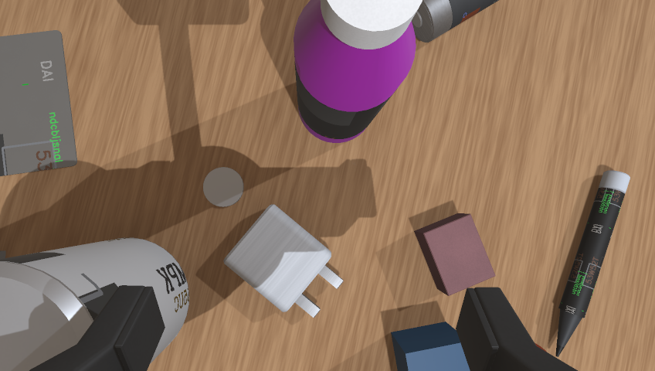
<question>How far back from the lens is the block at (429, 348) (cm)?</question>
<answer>21.1 cm.</answer>
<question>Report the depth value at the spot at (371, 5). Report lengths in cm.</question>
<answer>11.1 cm.</answer>
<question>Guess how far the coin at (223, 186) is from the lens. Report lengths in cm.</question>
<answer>24.3 cm.</answer>
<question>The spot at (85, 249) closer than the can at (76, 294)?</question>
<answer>No.</answer>
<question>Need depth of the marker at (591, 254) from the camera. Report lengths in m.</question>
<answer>0.242 m.</answer>
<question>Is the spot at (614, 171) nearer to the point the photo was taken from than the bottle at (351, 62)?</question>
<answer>No.</answer>
